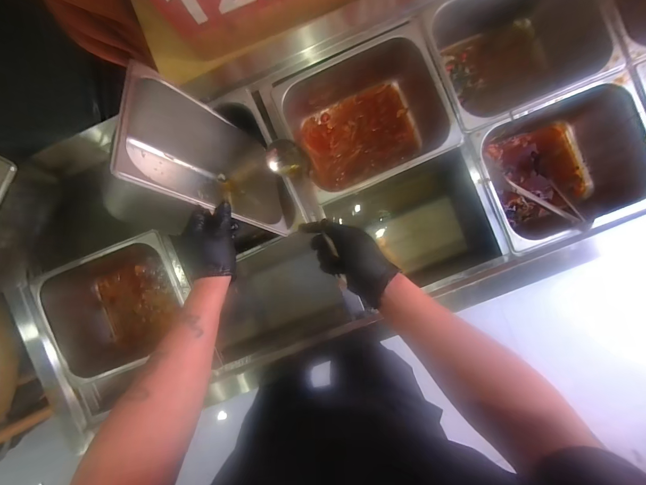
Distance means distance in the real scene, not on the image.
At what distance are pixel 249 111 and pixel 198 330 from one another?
436 mm

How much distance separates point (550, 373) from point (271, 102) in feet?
8.695

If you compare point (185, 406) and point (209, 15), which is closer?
point (185, 406)

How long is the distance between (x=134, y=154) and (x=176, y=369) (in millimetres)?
456

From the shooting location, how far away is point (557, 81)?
0.635 metres

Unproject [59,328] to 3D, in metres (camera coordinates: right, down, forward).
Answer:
(-0.606, 0.198, 0.688)

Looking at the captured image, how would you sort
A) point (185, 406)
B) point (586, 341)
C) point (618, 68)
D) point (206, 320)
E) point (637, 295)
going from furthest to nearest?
point (586, 341), point (637, 295), point (618, 68), point (206, 320), point (185, 406)

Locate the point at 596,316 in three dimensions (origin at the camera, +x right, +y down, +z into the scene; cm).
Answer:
(168.8, 45.5, 184.7)

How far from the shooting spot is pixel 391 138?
72.4 centimetres

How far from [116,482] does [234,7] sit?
695mm

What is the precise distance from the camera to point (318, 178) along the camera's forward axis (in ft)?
2.423

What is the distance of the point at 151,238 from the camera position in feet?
2.110

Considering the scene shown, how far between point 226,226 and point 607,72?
0.736m

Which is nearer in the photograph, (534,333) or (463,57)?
(463,57)

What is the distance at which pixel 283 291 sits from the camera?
77.8 cm

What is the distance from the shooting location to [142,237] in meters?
0.649

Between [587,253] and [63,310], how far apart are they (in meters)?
1.118

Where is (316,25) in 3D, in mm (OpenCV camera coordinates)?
(-13, -468, 648)

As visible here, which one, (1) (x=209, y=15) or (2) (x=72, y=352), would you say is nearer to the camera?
(1) (x=209, y=15)

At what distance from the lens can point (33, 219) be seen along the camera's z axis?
61.2cm

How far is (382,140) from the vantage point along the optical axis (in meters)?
0.728

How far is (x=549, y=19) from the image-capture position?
62.5cm

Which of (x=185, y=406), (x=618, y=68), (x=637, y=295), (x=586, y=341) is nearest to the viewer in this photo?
(x=185, y=406)
